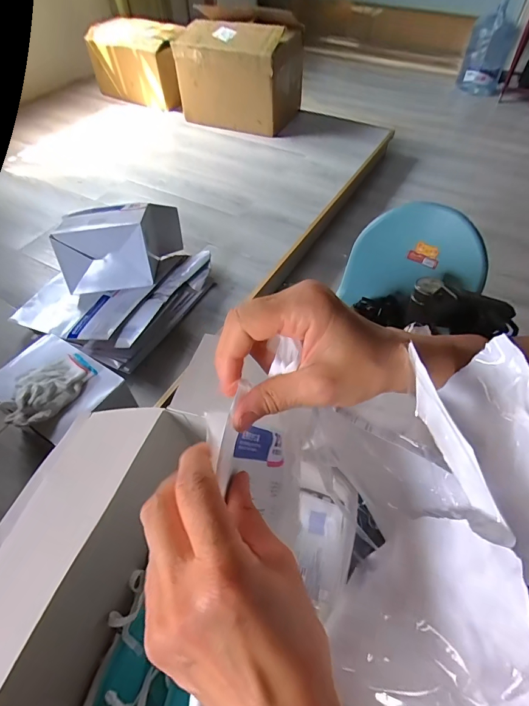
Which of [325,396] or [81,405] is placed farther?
[81,405]

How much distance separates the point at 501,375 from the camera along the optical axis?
9.69 inches

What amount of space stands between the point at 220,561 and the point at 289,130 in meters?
1.897

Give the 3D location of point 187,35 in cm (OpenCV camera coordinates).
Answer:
(-29.5, -121.6, 146.4)

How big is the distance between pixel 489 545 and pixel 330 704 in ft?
0.341

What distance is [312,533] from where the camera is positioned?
0.422m

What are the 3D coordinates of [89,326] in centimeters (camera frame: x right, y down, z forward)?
(-47.7, -7.2, 104.2)

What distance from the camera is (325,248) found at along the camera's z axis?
150.1 centimetres

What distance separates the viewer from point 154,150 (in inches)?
66.02

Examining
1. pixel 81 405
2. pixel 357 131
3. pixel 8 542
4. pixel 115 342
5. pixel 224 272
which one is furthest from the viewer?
pixel 357 131

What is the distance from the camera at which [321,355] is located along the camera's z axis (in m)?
0.231

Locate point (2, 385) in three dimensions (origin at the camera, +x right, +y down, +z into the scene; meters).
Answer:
(-0.558, 0.069, 0.813)

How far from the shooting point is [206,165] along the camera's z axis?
1595 millimetres

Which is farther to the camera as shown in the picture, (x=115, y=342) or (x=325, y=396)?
(x=115, y=342)

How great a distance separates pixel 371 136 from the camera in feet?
6.109

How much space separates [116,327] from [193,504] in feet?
3.053

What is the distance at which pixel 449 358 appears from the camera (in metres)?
0.269

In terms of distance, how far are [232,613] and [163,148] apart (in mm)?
1871

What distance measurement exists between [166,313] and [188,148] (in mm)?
969

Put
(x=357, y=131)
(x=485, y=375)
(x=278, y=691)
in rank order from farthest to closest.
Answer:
(x=357, y=131)
(x=485, y=375)
(x=278, y=691)

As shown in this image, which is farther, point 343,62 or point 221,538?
point 343,62

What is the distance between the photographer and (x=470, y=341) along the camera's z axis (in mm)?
306

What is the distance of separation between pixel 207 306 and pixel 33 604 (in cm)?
91.3
